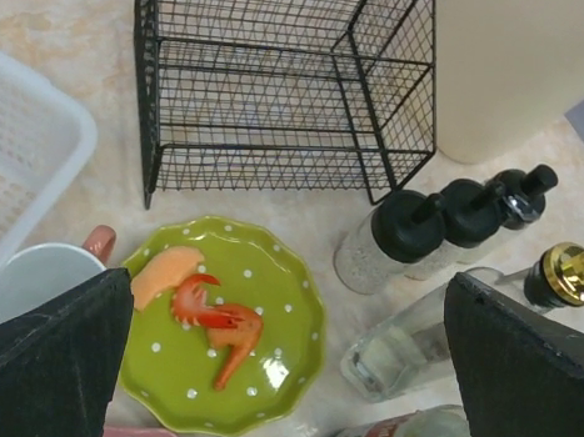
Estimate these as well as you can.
1. Is the bottle located at (x=397, y=235) closest to the right or left edge of the photo?
right
2. Suppose someone rolled the mug located at (x=50, y=266) directly at the gold pourer located at (x=573, y=265). Would it head toward the left or right of the photo?
right
3. Starting your eye at the gold pourer located at (x=573, y=265) in the image and moving it to the mug located at (x=50, y=266), does your gaze move right or left?
left
4. Imagine wiping the image blank with a sideways stroke beginning at the right border. Does the bottle located at (x=397, y=235) vanish ahead of the centre point?
yes
5. Would it be incorrect to say the bottle located at (x=397, y=235) sits farther from the lens than the gold pourer located at (x=573, y=265)?
no
